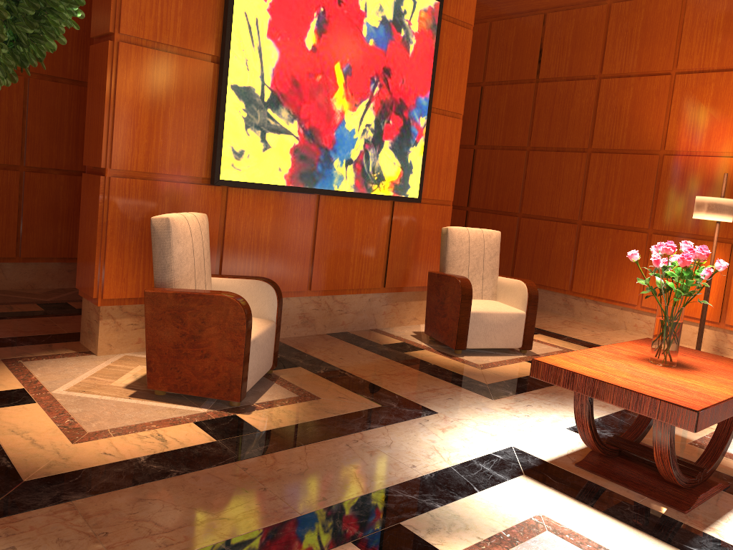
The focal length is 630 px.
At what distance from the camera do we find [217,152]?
4194 mm

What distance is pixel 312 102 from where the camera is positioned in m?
4.64

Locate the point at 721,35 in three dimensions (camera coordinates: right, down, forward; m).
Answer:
(3.37, -2.03, 6.01)

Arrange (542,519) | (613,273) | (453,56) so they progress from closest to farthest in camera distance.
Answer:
(542,519) < (453,56) < (613,273)

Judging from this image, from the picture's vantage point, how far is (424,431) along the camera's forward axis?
329 cm

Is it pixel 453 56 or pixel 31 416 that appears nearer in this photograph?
pixel 31 416

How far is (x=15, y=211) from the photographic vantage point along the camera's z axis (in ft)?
18.0

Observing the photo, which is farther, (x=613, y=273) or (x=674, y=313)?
(x=613, y=273)

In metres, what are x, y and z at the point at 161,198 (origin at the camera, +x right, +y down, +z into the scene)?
(-1.31, -0.33, 4.06)

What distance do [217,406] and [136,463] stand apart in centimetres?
75

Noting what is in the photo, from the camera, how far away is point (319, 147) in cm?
474

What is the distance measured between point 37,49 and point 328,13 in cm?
363

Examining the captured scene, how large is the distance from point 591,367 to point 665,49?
4828 millimetres

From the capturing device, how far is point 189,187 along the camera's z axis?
417cm

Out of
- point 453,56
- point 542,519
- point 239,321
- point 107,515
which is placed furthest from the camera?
point 453,56

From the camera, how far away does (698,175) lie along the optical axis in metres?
6.15

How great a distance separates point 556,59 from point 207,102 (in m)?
4.69

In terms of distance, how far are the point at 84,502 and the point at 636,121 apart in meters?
6.20

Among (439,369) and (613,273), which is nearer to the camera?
(439,369)

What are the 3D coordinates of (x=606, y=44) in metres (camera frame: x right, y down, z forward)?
(2.60, -2.22, 6.87)

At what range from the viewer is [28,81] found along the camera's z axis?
5423 millimetres

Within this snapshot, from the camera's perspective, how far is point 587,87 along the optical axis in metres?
7.03

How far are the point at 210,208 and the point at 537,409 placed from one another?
247 cm
